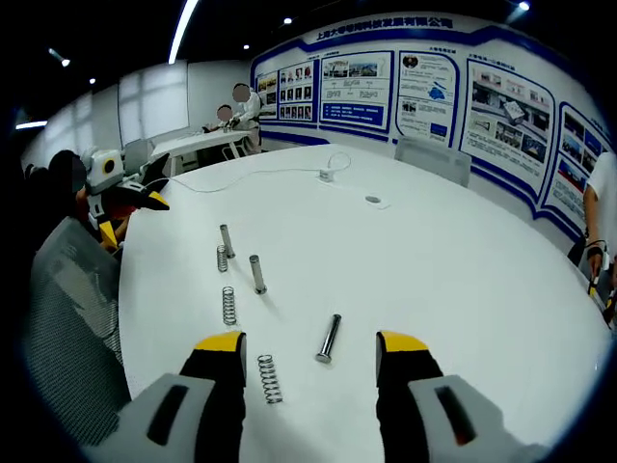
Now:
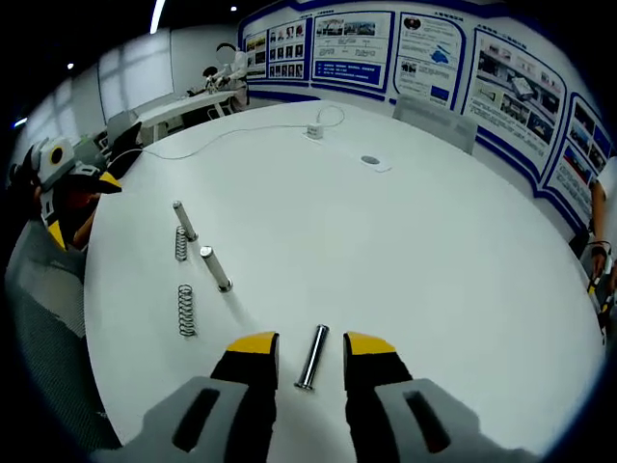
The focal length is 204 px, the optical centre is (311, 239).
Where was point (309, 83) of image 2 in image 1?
[318, 125]
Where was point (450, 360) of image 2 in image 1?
[441, 345]
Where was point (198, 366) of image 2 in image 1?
hidden
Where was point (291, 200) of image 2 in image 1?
[310, 231]
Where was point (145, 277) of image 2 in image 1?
[188, 282]
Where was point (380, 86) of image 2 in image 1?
[383, 127]
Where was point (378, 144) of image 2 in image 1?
[380, 185]
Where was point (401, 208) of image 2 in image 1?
[398, 236]
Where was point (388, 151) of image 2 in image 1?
[391, 191]
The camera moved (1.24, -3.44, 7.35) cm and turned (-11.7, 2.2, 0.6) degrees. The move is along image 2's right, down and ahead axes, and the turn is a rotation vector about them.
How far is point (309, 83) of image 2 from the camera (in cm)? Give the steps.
In image 1: (318, 125)
Lens distortion: too large to triangulate
Depth by eye ≈ 226.4 cm
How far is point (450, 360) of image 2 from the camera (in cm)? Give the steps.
In image 1: (441, 345)
Lens distortion: too large to triangulate
Depth by eye ≈ 14.1 cm
